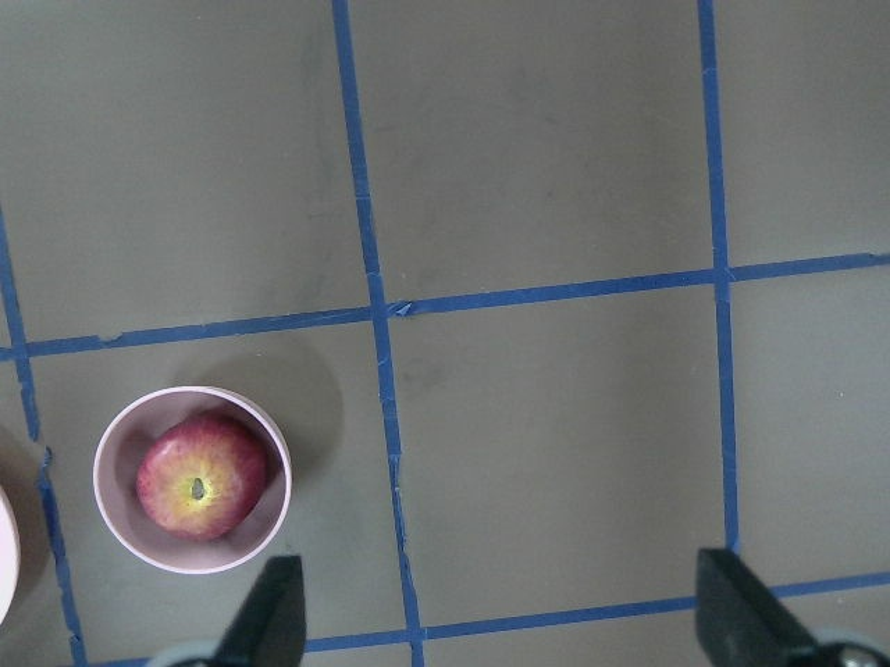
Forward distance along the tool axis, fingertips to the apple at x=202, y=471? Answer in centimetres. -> Approximately 21.4 cm.
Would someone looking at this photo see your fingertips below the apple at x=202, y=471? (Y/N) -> Y.
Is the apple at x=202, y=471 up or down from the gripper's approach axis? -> Down.
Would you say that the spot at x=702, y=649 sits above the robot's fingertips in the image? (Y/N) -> N.
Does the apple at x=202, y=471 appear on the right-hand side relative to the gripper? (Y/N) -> N.
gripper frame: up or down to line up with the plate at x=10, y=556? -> Down.
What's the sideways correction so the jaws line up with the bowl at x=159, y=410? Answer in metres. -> 0.199 m to the left.
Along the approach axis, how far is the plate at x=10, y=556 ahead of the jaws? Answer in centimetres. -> Approximately 25.5 cm.
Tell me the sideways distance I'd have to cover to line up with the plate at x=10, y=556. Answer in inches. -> 12.1 in to the left.
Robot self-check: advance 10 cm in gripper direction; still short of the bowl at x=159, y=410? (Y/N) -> Y.
